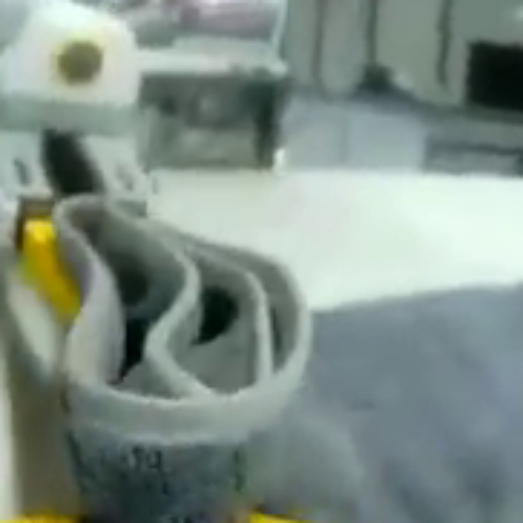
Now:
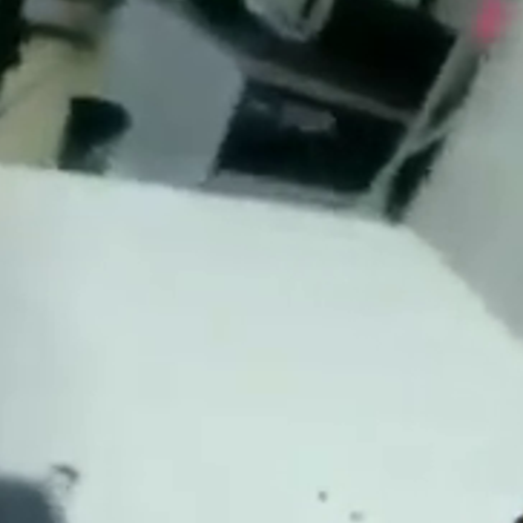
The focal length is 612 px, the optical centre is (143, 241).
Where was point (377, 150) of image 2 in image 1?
out of view
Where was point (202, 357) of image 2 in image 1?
out of view
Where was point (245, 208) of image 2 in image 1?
[518, 181]
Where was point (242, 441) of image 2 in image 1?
out of view
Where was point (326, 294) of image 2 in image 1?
out of view
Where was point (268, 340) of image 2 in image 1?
out of view
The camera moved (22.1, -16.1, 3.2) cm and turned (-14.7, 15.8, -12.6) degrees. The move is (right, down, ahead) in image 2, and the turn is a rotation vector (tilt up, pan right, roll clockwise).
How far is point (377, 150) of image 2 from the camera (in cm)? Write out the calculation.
Same point in image 1: out of view, so can't triangulate
Estimated depth ≈ 273.1 cm
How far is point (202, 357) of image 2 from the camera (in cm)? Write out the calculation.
Same point in image 1: out of view, so can't triangulate
Estimated depth ≈ 54.5 cm
